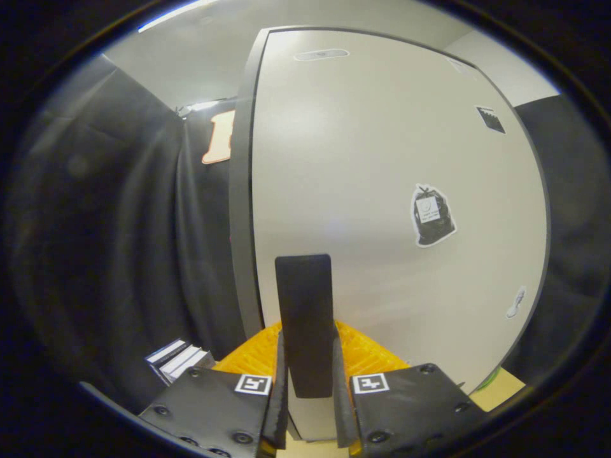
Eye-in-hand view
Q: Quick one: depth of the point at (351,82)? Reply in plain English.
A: Looking through the camera, the point at (351,82) is about 140 millimetres away.
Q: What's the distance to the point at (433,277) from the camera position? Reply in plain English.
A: The point at (433,277) lies at roughly 135 millimetres from the camera.
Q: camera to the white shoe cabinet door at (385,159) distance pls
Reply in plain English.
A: The z-distance from the camera to the white shoe cabinet door at (385,159) is 137 millimetres.
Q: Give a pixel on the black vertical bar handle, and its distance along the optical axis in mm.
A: (303,299), 106 millimetres
